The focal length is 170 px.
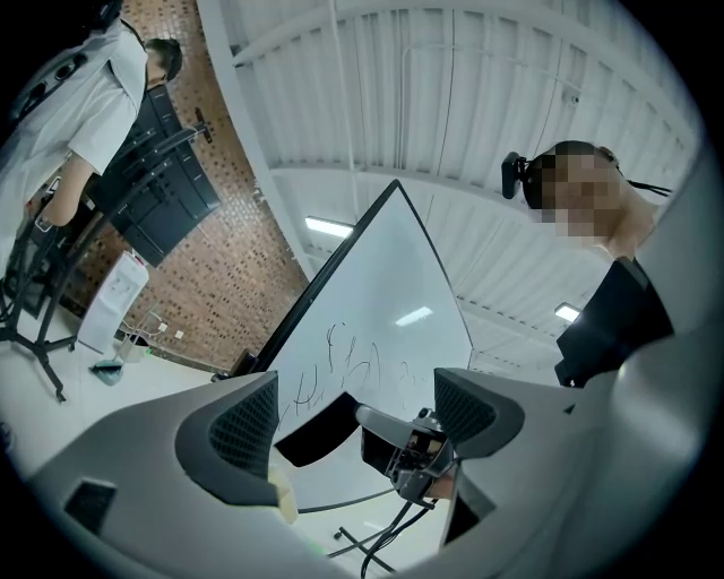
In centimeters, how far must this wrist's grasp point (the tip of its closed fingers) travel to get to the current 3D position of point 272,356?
18.2

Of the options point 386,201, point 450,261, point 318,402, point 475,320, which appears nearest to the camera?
point 318,402

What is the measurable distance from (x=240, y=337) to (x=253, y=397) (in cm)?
317.2

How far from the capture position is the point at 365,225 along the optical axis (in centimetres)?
36.7

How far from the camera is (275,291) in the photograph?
2.929m

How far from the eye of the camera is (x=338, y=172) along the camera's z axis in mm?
1600

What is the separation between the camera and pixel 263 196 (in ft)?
6.605

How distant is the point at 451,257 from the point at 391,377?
6.860 ft

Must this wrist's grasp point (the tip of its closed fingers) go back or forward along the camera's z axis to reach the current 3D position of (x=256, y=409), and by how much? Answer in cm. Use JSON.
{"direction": "back", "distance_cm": 5.8}

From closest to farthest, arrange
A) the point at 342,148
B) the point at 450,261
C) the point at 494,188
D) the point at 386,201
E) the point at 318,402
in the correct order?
the point at 318,402
the point at 386,201
the point at 494,188
the point at 342,148
the point at 450,261

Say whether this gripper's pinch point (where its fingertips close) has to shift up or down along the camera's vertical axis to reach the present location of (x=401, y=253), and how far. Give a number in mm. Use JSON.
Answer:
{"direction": "up", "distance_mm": 145}

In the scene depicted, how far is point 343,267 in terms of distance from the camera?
1.048ft

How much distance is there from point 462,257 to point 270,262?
2857mm

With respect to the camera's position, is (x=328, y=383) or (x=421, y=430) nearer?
(x=421, y=430)

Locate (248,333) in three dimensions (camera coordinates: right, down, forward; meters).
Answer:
(-1.917, 0.796, 2.578)

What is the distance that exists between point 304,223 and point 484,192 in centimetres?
257.9

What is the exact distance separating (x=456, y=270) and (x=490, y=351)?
2.798 m

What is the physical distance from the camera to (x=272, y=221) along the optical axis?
2.338 m

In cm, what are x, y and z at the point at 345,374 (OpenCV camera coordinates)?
(-2.8, 17.3, 31.2)

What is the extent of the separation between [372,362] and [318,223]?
206.1 centimetres

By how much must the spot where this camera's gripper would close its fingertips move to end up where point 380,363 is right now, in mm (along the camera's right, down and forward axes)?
(41, 130, 274)

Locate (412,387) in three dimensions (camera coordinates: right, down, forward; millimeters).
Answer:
(166, 319, 481)

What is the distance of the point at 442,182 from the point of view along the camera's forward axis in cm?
130.5

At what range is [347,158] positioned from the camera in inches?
63.38

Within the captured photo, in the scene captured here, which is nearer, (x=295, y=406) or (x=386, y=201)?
(x=295, y=406)

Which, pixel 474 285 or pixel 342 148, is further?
pixel 474 285

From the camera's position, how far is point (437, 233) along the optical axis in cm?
189.8
